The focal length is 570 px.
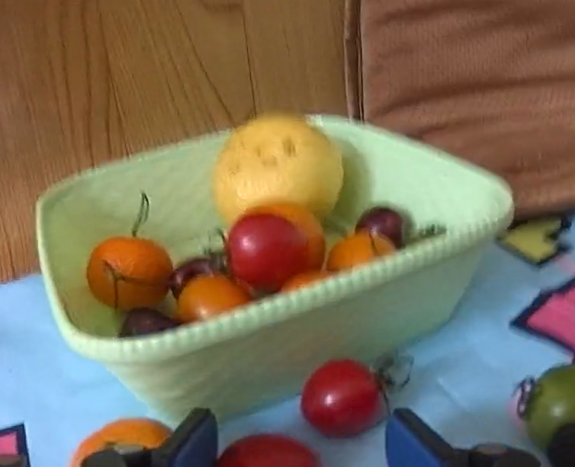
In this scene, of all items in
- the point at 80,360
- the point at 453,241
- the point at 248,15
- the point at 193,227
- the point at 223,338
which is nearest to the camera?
the point at 223,338

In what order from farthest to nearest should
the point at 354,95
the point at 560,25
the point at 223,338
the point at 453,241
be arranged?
the point at 560,25
the point at 354,95
the point at 453,241
the point at 223,338

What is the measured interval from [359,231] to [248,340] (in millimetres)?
107

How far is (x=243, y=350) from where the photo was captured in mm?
164

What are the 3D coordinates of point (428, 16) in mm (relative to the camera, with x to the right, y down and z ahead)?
(97, -155, 373)

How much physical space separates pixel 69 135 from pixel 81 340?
0.710 feet

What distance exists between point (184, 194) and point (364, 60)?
162mm

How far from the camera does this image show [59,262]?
222 mm

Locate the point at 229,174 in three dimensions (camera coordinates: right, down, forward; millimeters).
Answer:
(-28, -28, 272)

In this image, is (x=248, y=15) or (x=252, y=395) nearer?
(x=252, y=395)

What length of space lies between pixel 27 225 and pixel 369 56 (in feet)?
0.82

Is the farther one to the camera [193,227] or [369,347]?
[193,227]

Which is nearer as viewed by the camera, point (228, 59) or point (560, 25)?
point (228, 59)

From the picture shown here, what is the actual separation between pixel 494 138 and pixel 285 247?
244 millimetres

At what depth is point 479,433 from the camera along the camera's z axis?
17.2cm

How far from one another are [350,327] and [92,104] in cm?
23.3

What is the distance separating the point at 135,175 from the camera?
0.30 metres

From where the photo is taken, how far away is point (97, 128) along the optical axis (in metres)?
0.34

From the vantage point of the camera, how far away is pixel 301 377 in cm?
18.6

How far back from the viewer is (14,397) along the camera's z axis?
0.21 m

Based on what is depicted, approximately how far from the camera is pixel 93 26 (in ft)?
1.00

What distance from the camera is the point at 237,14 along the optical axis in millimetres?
341

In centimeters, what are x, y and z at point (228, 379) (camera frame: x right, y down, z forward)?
(-1.8, 4.4, 17.0)
